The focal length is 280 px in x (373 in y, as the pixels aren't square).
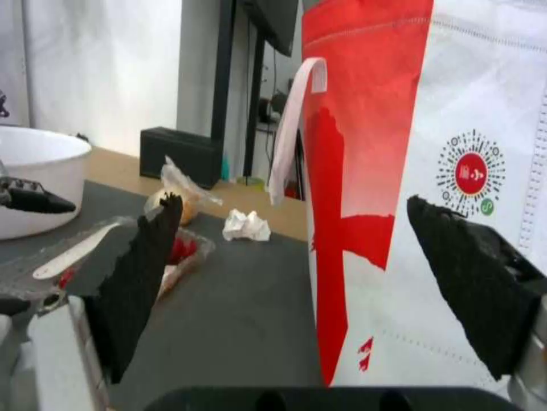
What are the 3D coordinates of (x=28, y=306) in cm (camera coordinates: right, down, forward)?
(-27.6, 8.5, 30.9)

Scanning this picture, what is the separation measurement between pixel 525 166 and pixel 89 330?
0.254 metres

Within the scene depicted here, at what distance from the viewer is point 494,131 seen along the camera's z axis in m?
0.191

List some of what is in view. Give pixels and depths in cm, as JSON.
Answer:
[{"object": "bag", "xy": [399, 142], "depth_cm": 20.5}]

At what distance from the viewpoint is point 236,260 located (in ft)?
1.588

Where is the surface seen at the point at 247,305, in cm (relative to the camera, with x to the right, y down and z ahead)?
(-3.9, 10.4, 38.9)

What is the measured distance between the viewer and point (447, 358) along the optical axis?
212 millimetres

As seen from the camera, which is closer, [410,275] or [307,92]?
[410,275]

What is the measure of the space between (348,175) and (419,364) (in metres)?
0.124

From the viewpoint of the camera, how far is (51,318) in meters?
0.065

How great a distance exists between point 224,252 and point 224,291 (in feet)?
0.315

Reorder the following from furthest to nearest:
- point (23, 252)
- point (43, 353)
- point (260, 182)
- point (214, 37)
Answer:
point (260, 182), point (214, 37), point (23, 252), point (43, 353)

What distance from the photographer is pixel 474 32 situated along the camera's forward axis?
0.618 ft

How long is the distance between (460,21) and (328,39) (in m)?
0.100

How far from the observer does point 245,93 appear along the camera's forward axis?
1.409 metres

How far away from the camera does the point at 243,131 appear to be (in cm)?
148.3

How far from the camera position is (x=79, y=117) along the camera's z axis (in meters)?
0.949

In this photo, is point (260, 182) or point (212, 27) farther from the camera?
point (260, 182)
